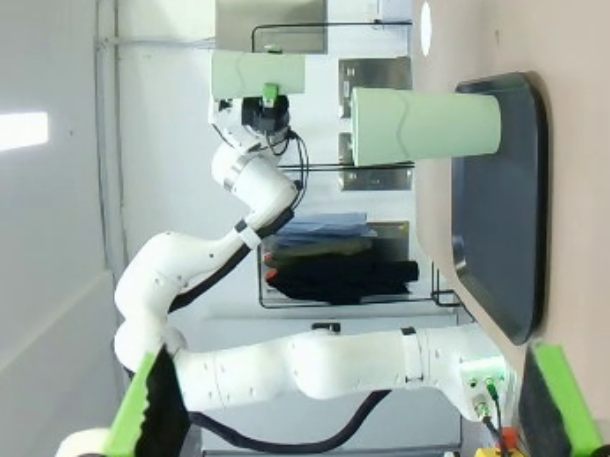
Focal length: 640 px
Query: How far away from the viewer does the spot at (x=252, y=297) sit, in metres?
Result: 4.594 m
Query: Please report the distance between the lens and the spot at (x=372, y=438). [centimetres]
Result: 469.6 cm
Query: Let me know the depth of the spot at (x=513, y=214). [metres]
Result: 0.616 m
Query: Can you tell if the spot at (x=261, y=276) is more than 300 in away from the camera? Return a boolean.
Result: False
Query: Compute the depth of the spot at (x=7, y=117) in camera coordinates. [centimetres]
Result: 292.9 cm
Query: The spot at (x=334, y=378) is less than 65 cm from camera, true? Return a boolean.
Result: False
